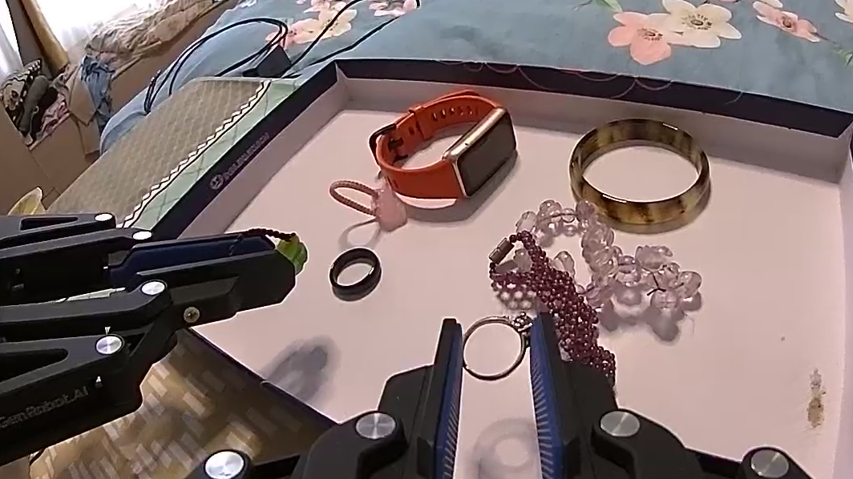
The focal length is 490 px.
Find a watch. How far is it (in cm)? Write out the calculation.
Location: (487, 144)
Edge pixels: (382, 173), (511, 126)
Size in the image = sqrt((511 - 382)^2 + (173 - 126)^2) = 137 px
Actual size ≈ 6.3 cm
Depth = focal length * actual size / size in the image = 490 * 6.3 / 137 = 22.5 cm
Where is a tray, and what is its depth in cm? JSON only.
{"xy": [786, 245], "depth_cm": 17.1}
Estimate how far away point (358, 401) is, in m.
0.159
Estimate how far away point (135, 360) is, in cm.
9.2
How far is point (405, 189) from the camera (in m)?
0.219
